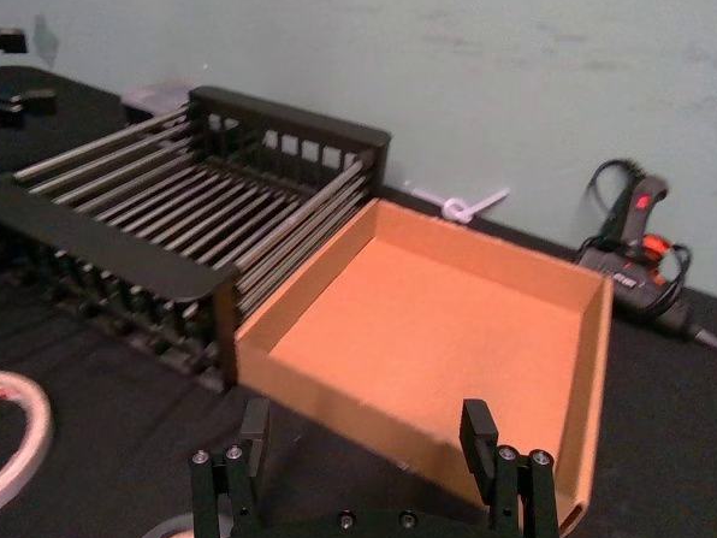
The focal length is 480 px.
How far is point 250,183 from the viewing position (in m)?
0.480

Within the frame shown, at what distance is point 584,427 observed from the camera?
25.2cm

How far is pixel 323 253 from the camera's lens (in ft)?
1.144

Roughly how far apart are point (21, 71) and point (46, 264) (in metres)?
0.603

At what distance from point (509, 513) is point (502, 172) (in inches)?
14.48

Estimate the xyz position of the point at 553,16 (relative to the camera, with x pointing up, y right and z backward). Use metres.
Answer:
(0.199, 0.154, -0.373)

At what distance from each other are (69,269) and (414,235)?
0.270 meters

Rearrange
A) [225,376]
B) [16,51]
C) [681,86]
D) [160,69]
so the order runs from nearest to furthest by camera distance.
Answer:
[225,376]
[681,86]
[16,51]
[160,69]

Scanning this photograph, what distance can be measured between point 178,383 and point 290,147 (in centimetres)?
34.6

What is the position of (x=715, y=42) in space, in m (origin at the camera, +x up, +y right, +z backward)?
(0.158, 0.249, -0.334)

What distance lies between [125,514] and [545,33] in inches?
17.18

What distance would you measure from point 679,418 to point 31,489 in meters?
0.379

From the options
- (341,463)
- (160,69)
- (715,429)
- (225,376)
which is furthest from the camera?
(160,69)

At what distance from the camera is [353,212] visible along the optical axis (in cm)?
41.9

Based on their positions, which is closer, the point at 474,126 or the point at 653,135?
the point at 653,135

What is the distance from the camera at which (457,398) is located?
30.2 cm

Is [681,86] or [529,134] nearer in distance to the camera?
[681,86]

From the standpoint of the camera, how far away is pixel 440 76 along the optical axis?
0.442 m

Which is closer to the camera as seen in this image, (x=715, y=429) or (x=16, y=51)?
(x=715, y=429)

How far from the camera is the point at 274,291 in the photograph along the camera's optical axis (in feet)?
1.005

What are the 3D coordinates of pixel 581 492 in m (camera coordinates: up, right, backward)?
(-0.103, 0.103, -0.217)

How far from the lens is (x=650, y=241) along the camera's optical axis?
1.227 ft

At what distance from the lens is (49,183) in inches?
13.95
